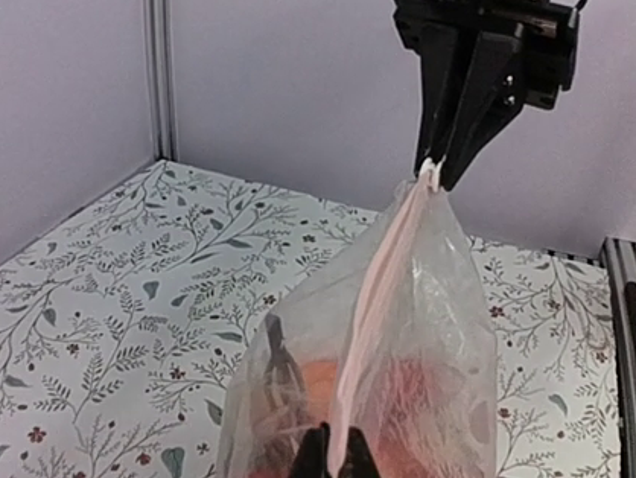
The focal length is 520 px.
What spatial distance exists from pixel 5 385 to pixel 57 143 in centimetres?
35.1

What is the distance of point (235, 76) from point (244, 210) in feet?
0.70

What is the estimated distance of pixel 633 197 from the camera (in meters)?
0.64

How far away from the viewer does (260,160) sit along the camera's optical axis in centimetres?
81.6

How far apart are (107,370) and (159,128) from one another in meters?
0.50

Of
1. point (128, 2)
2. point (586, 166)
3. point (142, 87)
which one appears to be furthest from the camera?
point (142, 87)

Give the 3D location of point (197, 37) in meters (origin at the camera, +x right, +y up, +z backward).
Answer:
(-0.189, 0.308, -0.744)

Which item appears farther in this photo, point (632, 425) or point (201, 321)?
point (201, 321)

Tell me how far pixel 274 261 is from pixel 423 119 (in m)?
0.39

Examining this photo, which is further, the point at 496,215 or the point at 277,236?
the point at 496,215

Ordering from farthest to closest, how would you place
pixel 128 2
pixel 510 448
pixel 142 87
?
pixel 142 87 > pixel 128 2 > pixel 510 448

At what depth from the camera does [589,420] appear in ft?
1.38

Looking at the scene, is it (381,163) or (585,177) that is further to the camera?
(381,163)

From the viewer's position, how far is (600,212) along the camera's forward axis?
26.26 inches

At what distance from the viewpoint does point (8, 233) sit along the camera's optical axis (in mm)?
594

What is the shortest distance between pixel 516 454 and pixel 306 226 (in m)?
0.40

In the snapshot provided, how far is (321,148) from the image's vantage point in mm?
768

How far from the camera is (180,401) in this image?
43.7cm

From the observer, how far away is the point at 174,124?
841 millimetres

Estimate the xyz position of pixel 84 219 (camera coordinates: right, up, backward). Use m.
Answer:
(-0.320, 0.021, -0.663)

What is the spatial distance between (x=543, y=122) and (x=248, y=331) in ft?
1.50

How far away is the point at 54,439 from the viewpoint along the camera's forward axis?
0.38 m

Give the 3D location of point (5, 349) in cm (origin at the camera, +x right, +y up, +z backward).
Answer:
(-31.7, -11.9, -45.8)
